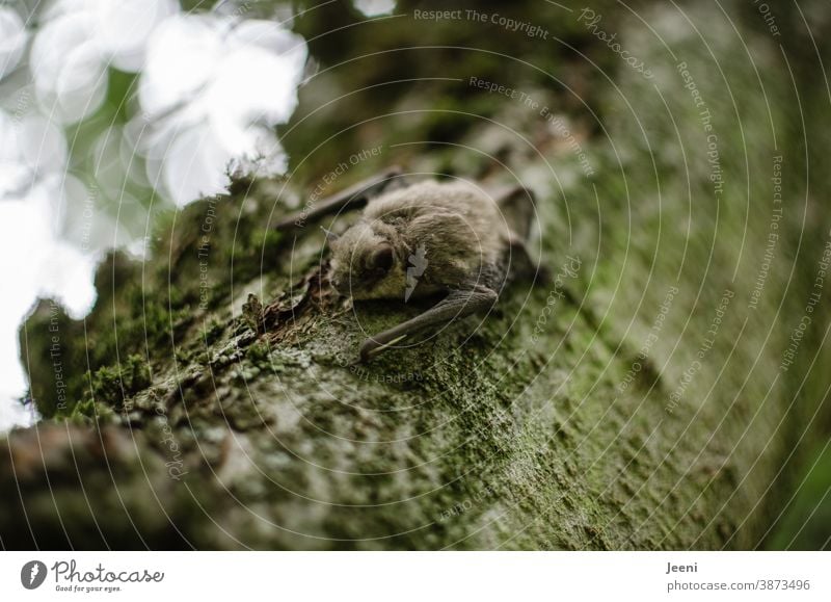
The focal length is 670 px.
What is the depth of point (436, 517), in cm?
12.3
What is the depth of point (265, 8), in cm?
17.1
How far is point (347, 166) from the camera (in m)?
0.160
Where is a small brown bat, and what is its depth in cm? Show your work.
Position in the image: (426, 245)
Endpoints: (278, 229), (526, 241)
Size in the image = √((526 − 278)² + (241 − 229)²) = 248 px
Real size ≈ 5.2 cm
Depth = focal length × real size / size in the image = 670 × 5.2 / 248 = 14.0 cm
